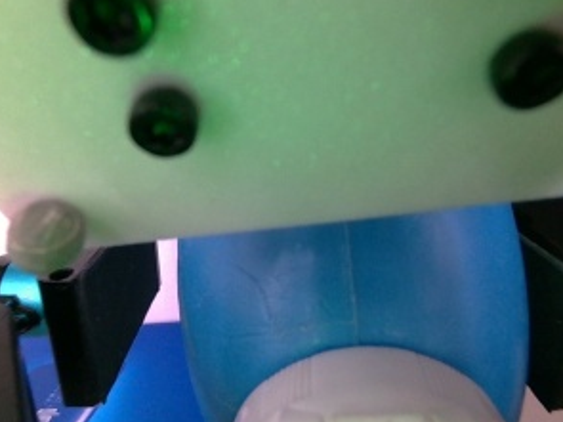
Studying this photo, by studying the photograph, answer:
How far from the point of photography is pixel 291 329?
0.227ft

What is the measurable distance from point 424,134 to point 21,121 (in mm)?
44

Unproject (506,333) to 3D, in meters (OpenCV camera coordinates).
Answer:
(0.040, 0.022, 0.075)

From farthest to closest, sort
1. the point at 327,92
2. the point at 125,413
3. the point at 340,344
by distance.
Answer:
the point at 125,413 → the point at 340,344 → the point at 327,92

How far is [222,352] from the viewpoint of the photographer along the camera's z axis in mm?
72

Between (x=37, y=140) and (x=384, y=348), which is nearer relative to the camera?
(x=37, y=140)

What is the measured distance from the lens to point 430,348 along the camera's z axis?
0.07 m

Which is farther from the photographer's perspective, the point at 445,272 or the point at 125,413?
the point at 125,413

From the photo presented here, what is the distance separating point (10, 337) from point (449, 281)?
7.2 centimetres

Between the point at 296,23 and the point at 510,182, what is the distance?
35mm

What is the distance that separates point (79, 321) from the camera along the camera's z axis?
7.7 cm

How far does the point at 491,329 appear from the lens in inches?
2.88

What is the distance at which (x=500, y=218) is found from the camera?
7.5cm

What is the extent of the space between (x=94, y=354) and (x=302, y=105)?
2.69 inches

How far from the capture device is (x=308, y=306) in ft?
0.23

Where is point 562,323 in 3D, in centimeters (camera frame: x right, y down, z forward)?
(5.5, 2.2, 8.3)

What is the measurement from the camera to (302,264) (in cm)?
7.0

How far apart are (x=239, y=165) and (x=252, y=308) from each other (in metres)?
0.03

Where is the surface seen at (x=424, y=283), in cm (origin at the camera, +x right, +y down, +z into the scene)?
(2.4, 1.2, 7.1)

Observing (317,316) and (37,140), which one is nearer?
(37,140)

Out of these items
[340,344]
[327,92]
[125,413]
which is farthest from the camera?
[125,413]

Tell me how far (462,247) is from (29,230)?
6.6 cm

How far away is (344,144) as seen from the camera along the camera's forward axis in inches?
1.89
